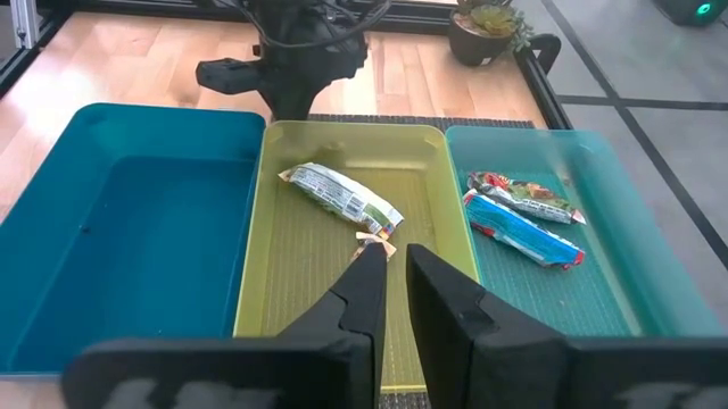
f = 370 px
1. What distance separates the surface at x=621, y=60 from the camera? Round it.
Approximately 89 inches.
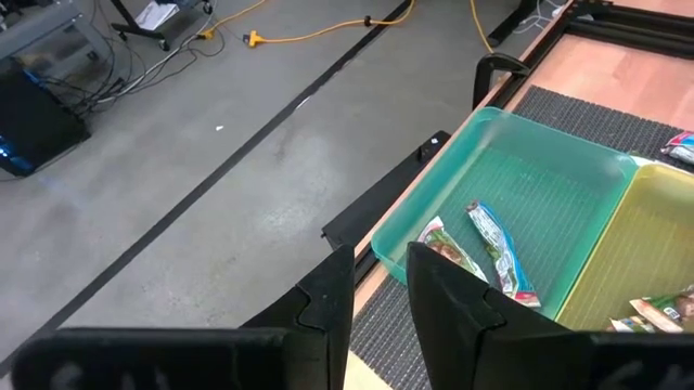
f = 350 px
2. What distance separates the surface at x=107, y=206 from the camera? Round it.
Approximately 66 inches.
